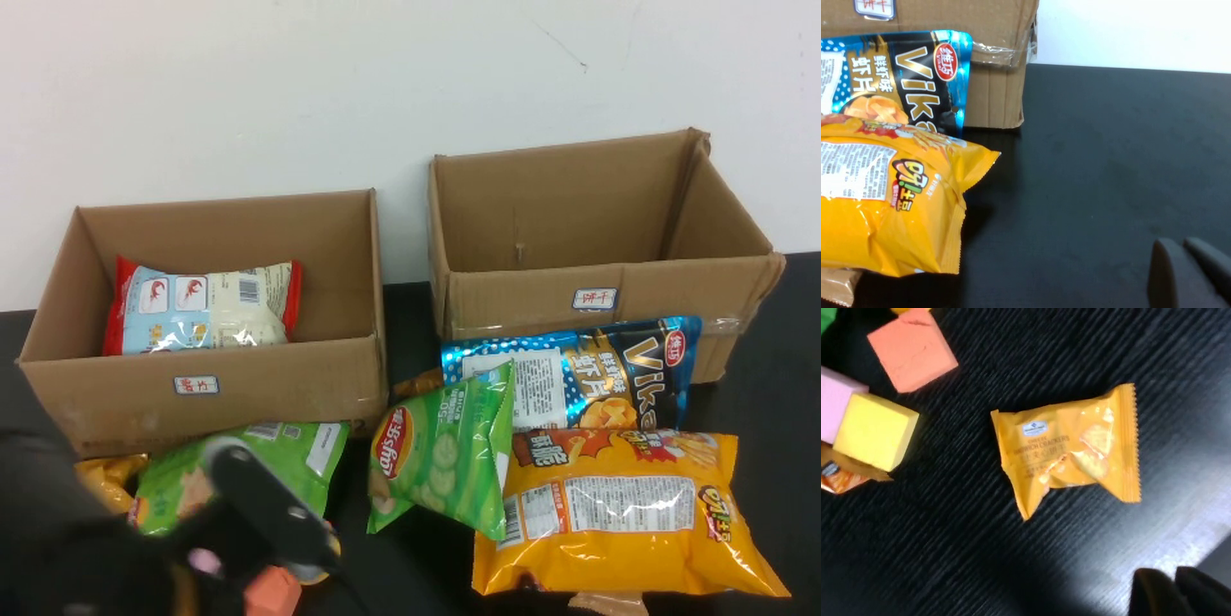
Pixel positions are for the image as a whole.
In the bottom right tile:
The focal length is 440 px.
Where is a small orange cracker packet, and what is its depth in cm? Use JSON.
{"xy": [1067, 451], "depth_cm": 25.4}
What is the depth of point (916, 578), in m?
0.311
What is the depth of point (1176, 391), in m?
0.274
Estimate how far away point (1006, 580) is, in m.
0.308
